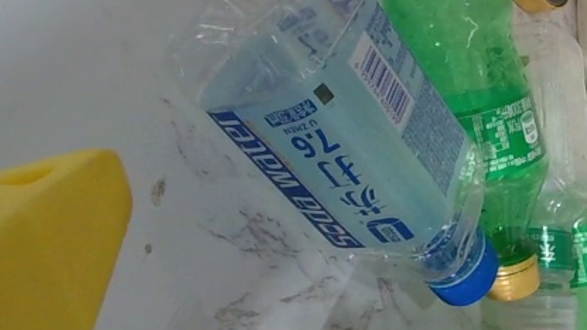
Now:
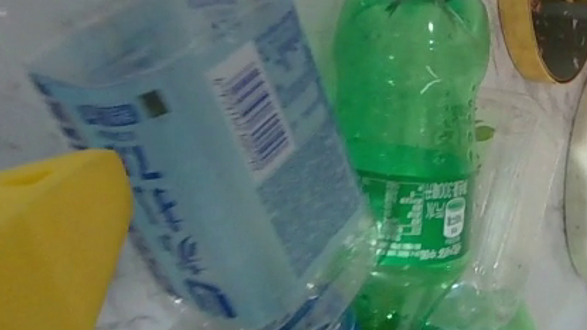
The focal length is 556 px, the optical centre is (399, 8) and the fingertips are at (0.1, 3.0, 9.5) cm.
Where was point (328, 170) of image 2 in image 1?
[438, 113]
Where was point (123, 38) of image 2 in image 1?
[280, 56]
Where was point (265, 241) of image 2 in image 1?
[418, 174]
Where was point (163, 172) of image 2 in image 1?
[339, 142]
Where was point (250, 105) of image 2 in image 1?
[379, 77]
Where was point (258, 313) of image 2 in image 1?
[427, 229]
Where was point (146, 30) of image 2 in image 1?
[293, 44]
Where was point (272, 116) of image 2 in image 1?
[393, 82]
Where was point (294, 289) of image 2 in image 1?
[446, 205]
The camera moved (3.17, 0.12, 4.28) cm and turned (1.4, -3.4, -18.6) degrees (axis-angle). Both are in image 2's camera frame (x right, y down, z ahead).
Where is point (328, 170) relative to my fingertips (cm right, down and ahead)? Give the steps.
In image 1: (438, 113)
Lens distortion: small
Without the rotation = (438, 113) rotated by (-1.4, 3.4, 18.6) degrees = (433, 140)
Shift in x = 433 - 328 = 105 px
Pixels from centre = 433 - 399 = 34 px
Depth = (focal length · move right - pixels from centre · move ahead) / shift = (556 · 3.17 - 34 · 4.28) / 105 = (1762.52 - 145.52) / 105 = 1617 / 105 = 15.4 cm
Right of the camera = (x - centre x) · depth / focal length = (328 - 399) · 15.4 / 556 = -2.0 cm
Down from the camera = (y - centre y) · depth / focal length = (170 - 8) · 15.4 / 556 = 4.5 cm
From the fingertips = (right, down, depth) - fingertips = (-2.0, 4.5, 15.4) - (0.1, 3.0, 9.5) = (-2.1, 1.5, 5.9) cm
Between the fingers? no
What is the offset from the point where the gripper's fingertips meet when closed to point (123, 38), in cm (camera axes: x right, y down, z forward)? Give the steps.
In image 1: (280, 56)
Lens distortion: small
Without the rotation = (280, 56) rotated by (-1.4, 3.4, 18.6) degrees = (302, 34)
Shift in x = 302 - 123 = 179 px
Pixels from centre = 302 - 399 = -97 px
Depth = (focal length · move right - pixels from centre · move ahead) / shift = (556 · 3.17 - (-97) · 4.28) / 179 = (1762.52 - (-415.16)) / 179 = 2177.68 / 179 = 12.2 cm
Right of the camera = (x - centre x) · depth / focal length = (123 - 399) · 12.2 / 556 = -6.1 cm
Down from the camera = (y - centre y) · depth / focal length = (38 - 8) · 12.2 / 556 = 0.7 cm
From the fingertips = (right, down, depth) - fingertips = (-6.1, 0.7, 12.2) - (0.1, 3.0, 9.5) = (-6.2, -2.3, 2.7) cm
Between the fingers? no
